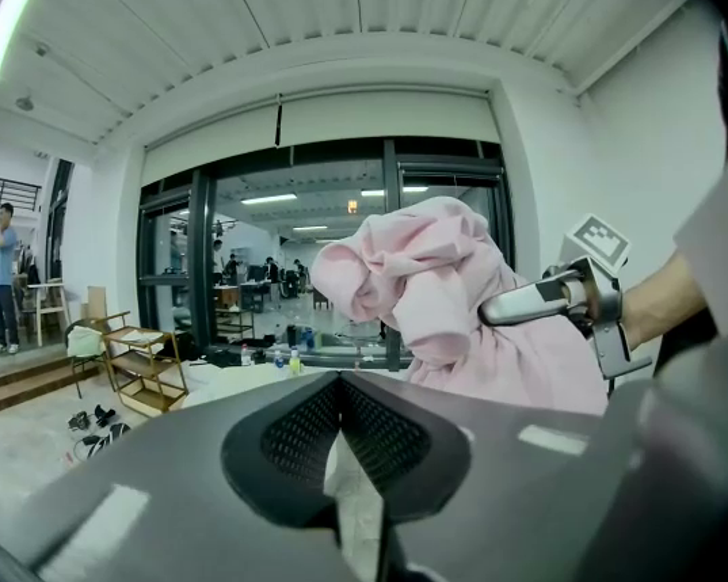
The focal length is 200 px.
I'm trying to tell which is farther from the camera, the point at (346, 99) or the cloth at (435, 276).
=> The farther one is the point at (346, 99).
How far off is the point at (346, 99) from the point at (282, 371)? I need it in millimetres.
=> Roughly 2027 millimetres in a straight line.
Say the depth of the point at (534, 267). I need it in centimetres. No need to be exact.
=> Close to 116 centimetres.
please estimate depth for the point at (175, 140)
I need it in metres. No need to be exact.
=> 1.22 metres from the camera.
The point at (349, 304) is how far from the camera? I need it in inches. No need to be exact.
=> Around 8 inches.
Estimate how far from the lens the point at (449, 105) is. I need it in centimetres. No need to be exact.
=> Roughly 119 centimetres.
